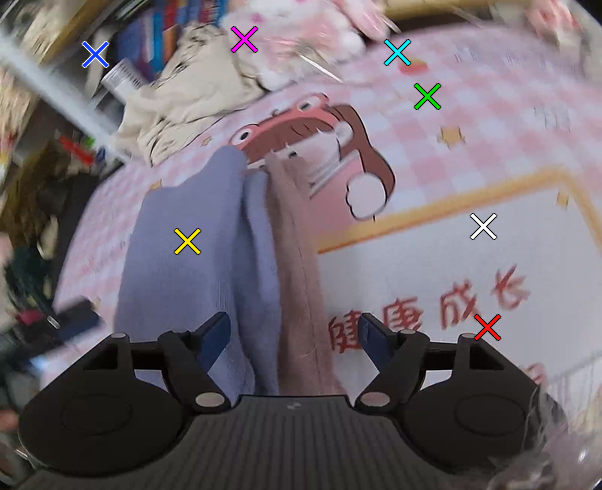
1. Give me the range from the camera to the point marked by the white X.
160 mm.
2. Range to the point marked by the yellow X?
179 mm.
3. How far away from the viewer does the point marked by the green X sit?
233 mm.
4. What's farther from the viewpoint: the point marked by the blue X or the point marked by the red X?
The point marked by the blue X.
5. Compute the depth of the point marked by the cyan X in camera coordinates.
290 mm.
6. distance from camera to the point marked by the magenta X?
294 mm.
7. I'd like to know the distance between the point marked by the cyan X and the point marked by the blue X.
532 mm.
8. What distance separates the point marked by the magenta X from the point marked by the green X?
247 mm.
